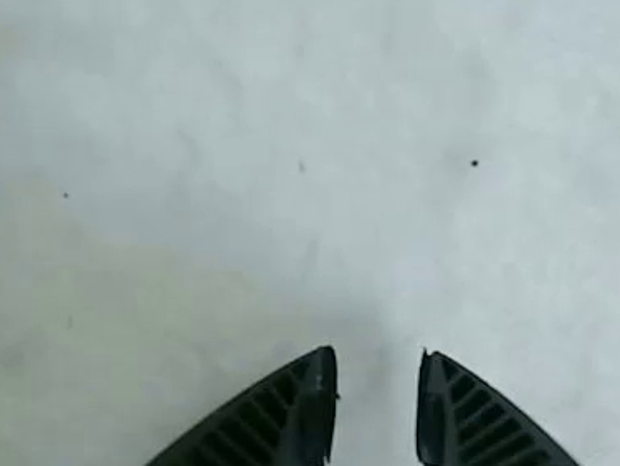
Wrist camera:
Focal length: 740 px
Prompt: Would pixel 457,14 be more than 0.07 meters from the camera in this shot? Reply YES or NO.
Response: YES

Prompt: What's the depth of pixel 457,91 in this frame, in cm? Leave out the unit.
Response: 16.5

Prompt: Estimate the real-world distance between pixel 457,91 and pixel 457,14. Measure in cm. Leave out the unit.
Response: 1.6

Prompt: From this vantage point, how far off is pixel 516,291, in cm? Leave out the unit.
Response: 16.6

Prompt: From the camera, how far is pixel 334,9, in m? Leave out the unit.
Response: 0.164

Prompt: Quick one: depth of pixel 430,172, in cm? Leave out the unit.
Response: 16.5

